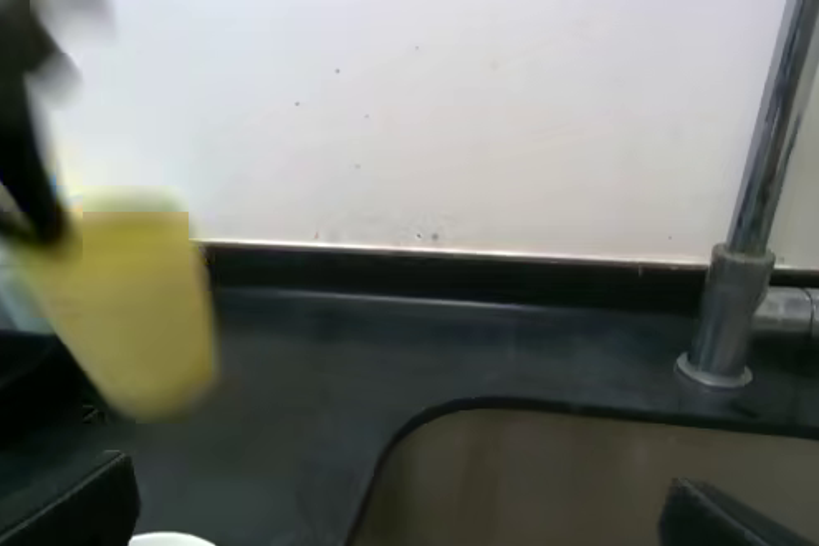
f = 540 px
<question>Do we move right or left to line up with the faucet located at x=756, y=249?</question>
<answer>right</answer>
<question>How far does the TCP still need to travel forward to reach the level of the faucet located at x=756, y=249 (centimetres)? Round it.</question>
<answer>25</answer>
